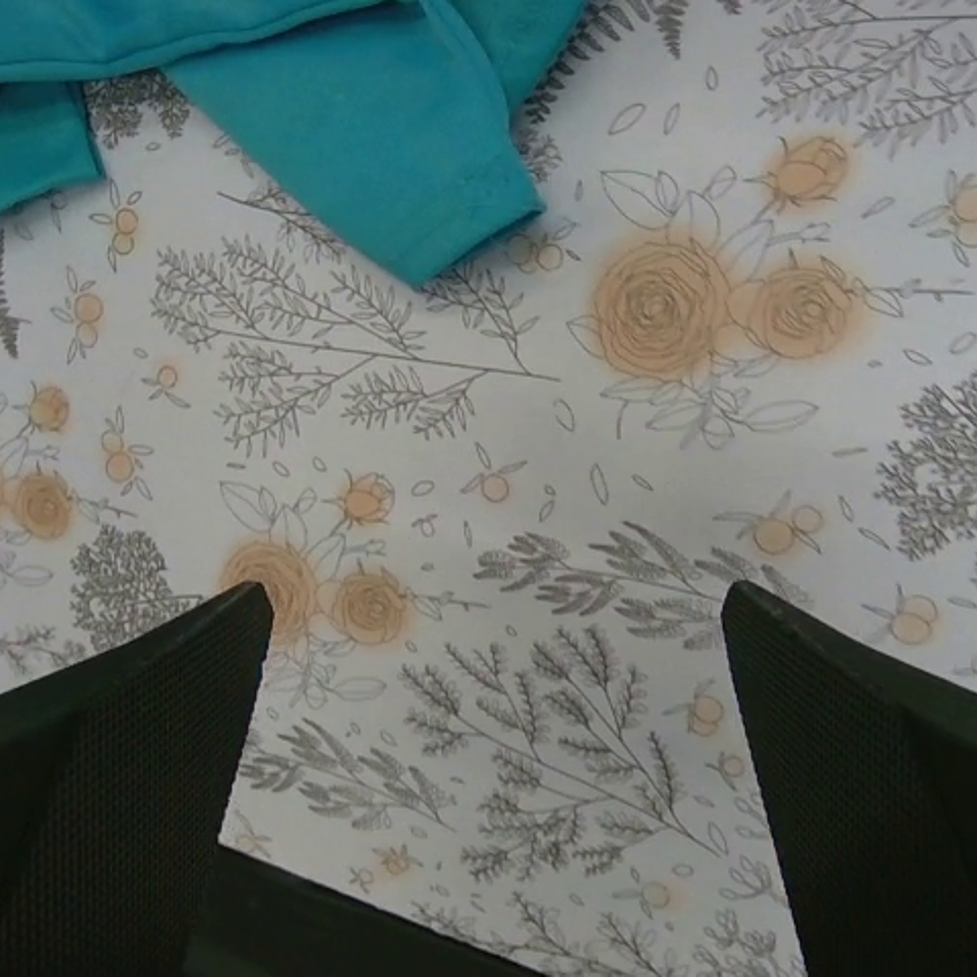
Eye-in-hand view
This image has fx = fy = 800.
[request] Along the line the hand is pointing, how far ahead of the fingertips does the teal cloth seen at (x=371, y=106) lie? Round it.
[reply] 16 centimeters
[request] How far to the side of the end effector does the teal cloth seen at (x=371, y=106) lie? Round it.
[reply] Left: 4 centimeters
